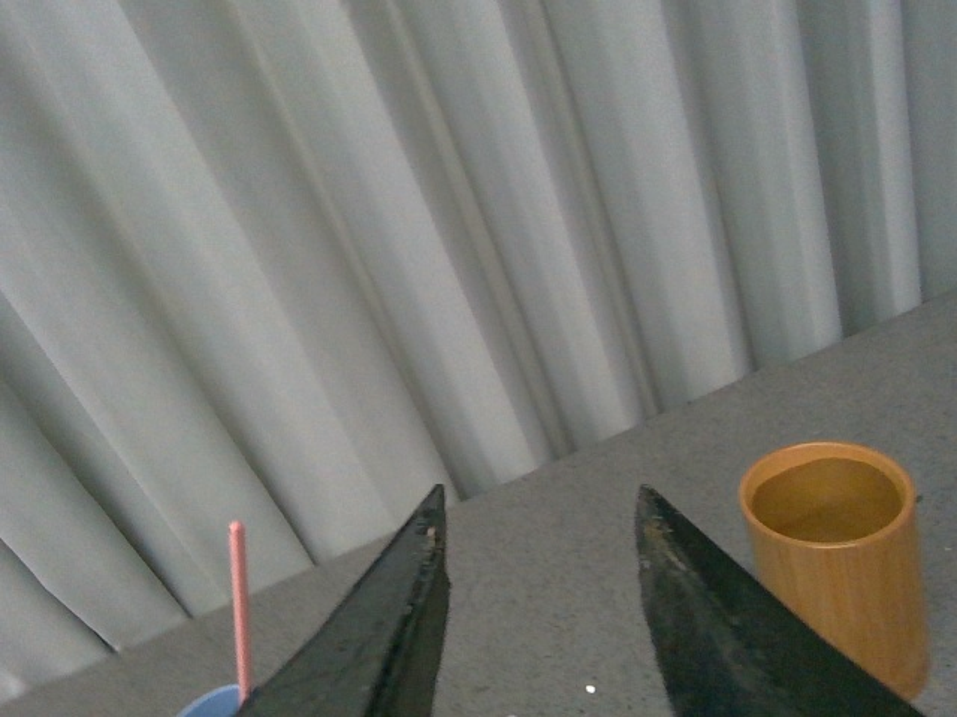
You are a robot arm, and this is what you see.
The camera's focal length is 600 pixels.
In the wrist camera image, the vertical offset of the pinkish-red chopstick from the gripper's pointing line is 7.4 inches down.
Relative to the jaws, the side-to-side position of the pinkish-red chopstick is 5.9 inches to the left.
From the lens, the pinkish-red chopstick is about 13.7 inches away.
